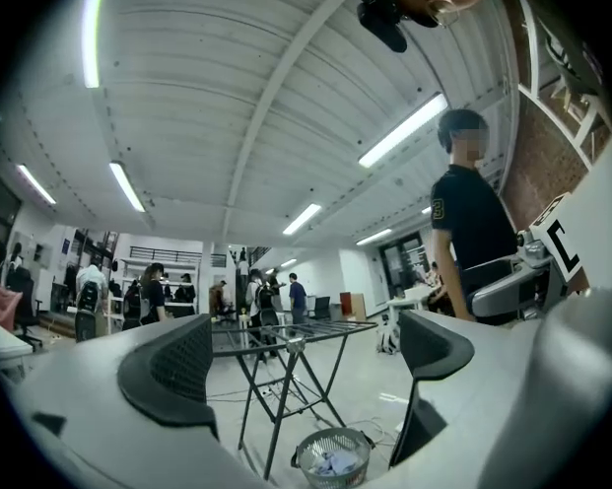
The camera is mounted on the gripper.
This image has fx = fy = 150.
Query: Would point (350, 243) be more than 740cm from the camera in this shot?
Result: no
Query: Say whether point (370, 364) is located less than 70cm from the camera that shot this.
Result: no
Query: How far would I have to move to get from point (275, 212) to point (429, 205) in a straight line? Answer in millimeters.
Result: Best guess: 3812mm.
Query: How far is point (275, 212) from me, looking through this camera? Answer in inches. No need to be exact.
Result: I'd say 127in.
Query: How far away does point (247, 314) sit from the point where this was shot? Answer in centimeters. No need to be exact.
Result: About 285cm.
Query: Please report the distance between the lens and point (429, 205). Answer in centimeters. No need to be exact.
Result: Roughly 306cm from the viewpoint.
